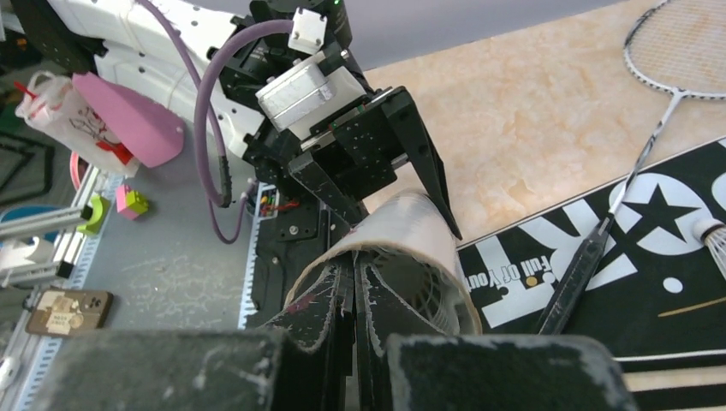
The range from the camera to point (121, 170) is 30.4 inches.
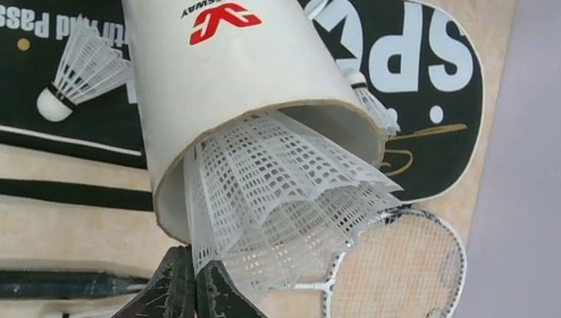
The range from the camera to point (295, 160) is 5.5 inches.
